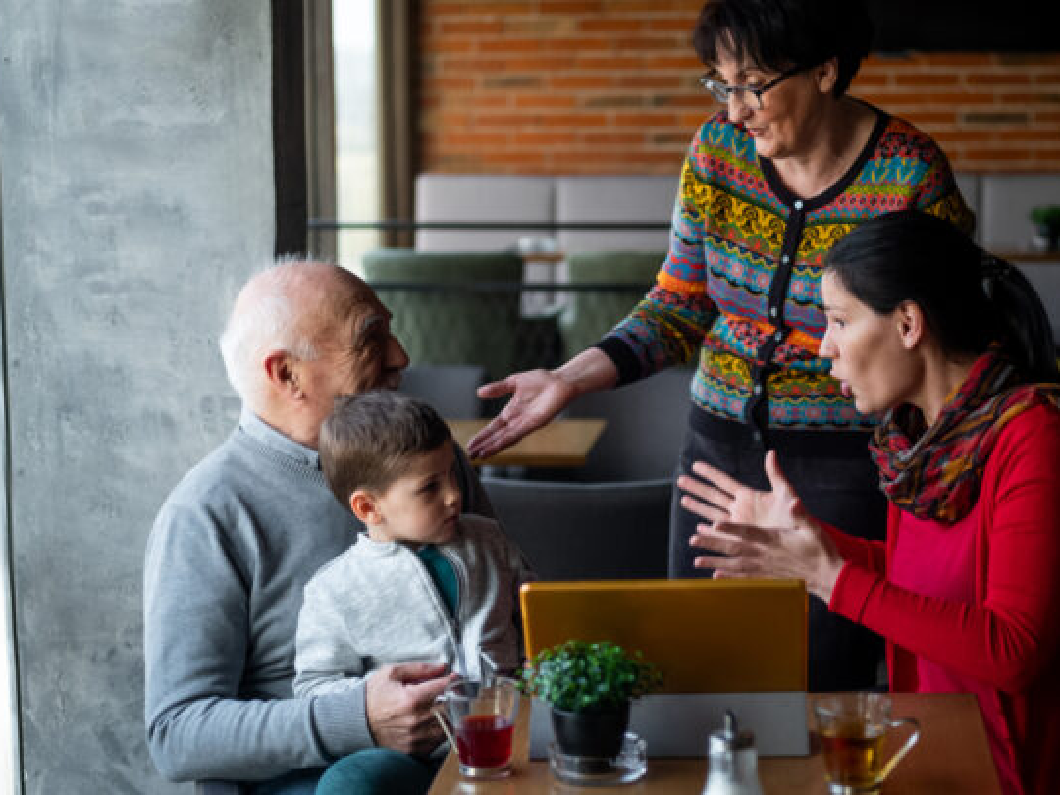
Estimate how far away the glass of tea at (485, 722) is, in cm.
149.7
